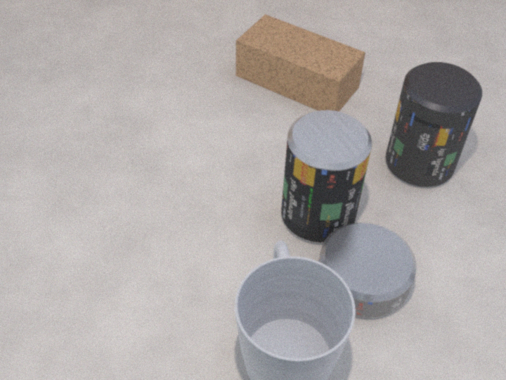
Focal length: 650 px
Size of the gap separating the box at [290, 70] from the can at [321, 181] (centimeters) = 11.0
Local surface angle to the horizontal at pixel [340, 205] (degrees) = 90
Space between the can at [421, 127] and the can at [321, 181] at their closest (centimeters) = 6.2
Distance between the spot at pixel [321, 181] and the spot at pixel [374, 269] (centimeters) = 8.9
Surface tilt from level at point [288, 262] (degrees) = 87
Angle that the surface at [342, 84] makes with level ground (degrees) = 89
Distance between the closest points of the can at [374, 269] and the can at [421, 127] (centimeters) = 8.9
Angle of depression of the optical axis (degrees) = 48
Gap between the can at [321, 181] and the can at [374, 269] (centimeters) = 0.4
